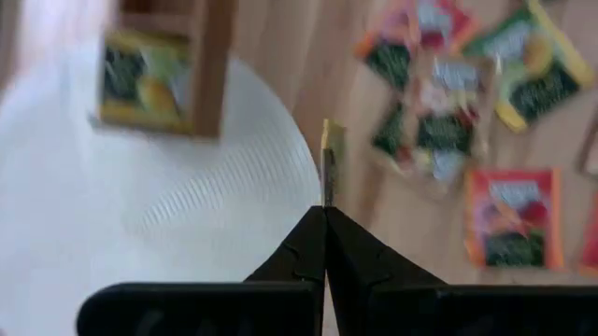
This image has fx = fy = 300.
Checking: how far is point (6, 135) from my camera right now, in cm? Its depth is about 30.4 centimetres.
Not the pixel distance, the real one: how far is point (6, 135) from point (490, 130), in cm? I get 45.0 centimetres.
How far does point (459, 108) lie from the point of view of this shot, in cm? Looks like 23.2 centimetres.
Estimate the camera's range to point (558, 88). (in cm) Roughly 21.7 centimetres from the viewpoint.
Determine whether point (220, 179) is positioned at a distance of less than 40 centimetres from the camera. yep
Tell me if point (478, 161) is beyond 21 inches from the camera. nope
